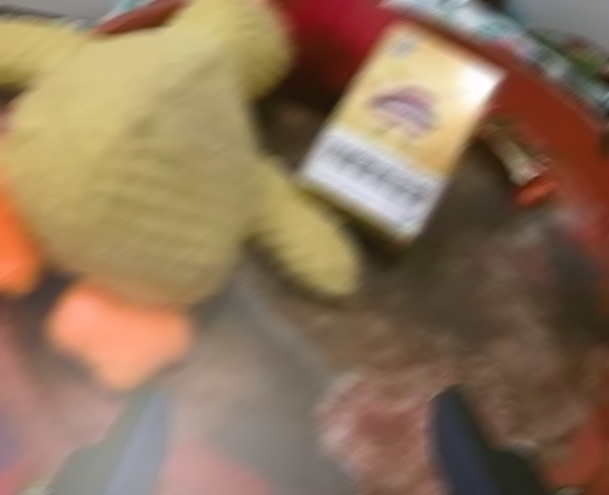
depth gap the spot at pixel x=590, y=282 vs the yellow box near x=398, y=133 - 4 cm
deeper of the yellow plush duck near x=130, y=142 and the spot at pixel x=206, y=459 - the spot at pixel x=206, y=459
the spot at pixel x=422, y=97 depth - 22 cm
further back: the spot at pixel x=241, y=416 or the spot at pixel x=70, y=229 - the spot at pixel x=241, y=416
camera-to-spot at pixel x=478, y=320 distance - 22 cm
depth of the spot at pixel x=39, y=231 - 14 cm
